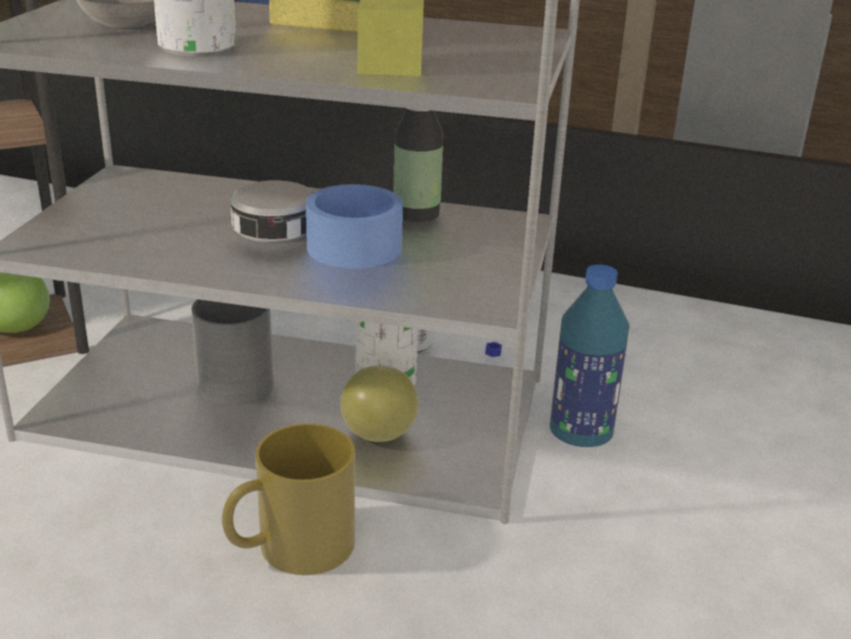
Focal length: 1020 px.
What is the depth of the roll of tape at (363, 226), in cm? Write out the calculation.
True span ≈ 8.9 cm
Opposite edges: (307, 226), (402, 226)
Span in pixels = 402 - 307 = 95 px
Depth = focal length · true span / span in pixels = 1020 · 8.9 / 95 = 95.6 cm
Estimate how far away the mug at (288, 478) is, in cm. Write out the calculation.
True span ≈ 12.8 cm
Opposite edges: (287, 572), (289, 425)
Span in pixels = √((289 - 287)² + (572 - 425)²) = 147 px
Depth = focal length · true span / span in pixels = 1020 · 12.8 / 147 = 88.8 cm
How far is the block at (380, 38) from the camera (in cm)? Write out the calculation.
True span ≈ 5.2 cm
Opposite edges: (357, 38), (422, 38)
Span in pixels = 422 - 357 = 65 px
Depth = focal length · true span / span in pixels = 1020 · 5.2 / 65 = 81.6 cm
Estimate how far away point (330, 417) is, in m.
1.08
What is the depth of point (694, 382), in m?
1.20
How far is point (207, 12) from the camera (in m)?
0.84
